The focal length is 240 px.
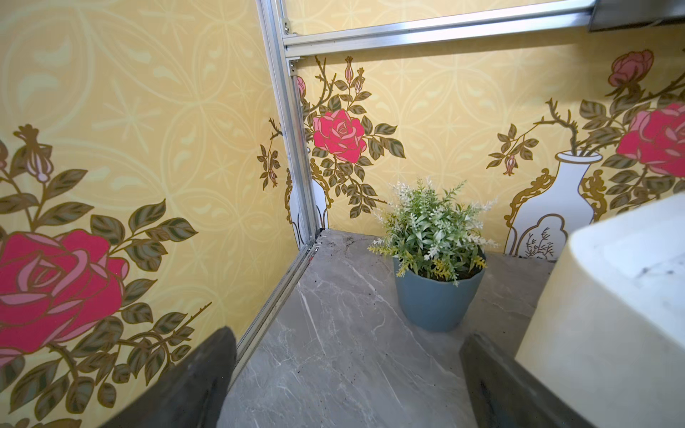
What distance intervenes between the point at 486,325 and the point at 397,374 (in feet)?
0.557

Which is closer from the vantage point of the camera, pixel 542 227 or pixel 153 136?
pixel 153 136

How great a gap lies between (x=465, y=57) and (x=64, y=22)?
1.643ft

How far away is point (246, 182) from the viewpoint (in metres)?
0.437

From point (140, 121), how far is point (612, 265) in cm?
40.9

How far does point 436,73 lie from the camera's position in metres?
0.430

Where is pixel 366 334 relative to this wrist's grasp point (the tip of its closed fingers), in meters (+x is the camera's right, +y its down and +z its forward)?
(0.036, 0.146, 0.302)

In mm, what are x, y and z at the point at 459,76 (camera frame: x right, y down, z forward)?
(203, -217, 423)

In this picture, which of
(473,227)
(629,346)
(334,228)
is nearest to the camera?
(629,346)

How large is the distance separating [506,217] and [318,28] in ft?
1.697

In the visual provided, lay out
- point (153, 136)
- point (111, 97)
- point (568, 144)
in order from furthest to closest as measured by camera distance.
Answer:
point (568, 144)
point (153, 136)
point (111, 97)

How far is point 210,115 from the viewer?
35.4 cm

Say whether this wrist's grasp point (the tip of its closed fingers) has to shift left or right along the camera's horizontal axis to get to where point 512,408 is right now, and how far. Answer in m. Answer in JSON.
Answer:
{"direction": "right", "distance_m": 0.048}

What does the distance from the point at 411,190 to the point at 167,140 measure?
327 mm

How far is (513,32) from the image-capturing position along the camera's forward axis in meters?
0.348

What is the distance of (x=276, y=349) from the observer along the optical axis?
0.389 meters

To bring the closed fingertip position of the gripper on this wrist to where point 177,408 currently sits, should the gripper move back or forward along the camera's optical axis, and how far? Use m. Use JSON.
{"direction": "back", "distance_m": 0.029}

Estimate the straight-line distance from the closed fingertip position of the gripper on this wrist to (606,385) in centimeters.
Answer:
13.2

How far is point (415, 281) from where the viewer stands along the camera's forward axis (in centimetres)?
33.5

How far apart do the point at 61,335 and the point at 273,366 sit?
242 millimetres

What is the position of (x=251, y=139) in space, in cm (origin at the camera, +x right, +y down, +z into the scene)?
(-17.2, -11.7, 44.0)

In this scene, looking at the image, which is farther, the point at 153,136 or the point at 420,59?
the point at 420,59

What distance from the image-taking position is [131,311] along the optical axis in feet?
0.914

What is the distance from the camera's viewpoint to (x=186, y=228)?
334 mm

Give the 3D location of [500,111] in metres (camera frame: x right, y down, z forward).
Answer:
(0.279, -0.161, 0.427)

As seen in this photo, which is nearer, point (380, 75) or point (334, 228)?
point (380, 75)

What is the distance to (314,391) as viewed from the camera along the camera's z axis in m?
0.334
